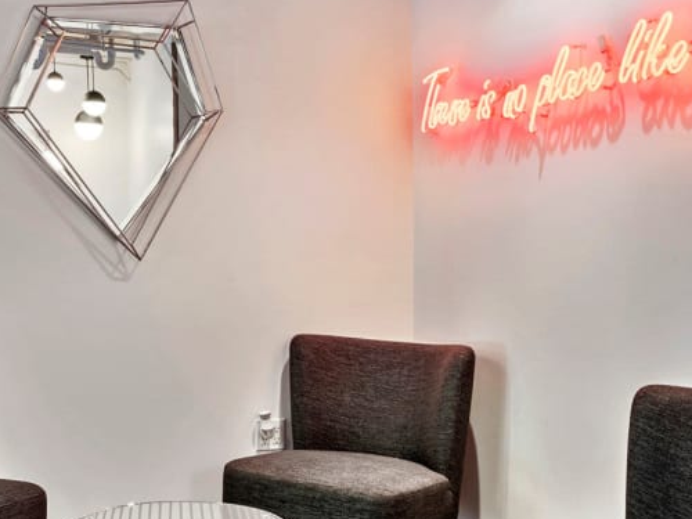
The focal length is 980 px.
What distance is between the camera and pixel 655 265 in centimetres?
296

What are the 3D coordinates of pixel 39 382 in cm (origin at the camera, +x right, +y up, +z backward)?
(-116, -47, -360)

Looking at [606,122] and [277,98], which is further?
[277,98]

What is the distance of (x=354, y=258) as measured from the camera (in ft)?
13.7

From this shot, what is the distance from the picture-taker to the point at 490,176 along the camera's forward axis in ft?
12.3

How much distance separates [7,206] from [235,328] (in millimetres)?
1022

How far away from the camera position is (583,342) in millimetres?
3244

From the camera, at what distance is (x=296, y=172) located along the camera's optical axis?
4.06 metres

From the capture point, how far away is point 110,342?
3.73 meters

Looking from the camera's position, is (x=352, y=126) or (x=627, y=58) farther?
(x=352, y=126)

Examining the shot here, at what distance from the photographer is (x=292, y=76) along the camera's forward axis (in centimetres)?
406

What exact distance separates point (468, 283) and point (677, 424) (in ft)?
4.60

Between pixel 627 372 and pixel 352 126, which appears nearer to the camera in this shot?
pixel 627 372

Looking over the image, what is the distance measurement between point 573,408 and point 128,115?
76.2 inches

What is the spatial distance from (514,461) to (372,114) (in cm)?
155

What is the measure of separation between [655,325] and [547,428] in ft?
2.06

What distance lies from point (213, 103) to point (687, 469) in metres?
2.25

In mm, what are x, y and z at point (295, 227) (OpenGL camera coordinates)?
(-216, 131, -4059)

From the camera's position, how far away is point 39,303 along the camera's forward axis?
3602 mm

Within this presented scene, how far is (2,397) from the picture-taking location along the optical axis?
3531 millimetres

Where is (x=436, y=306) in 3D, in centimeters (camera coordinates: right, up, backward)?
(36, -19, -409)
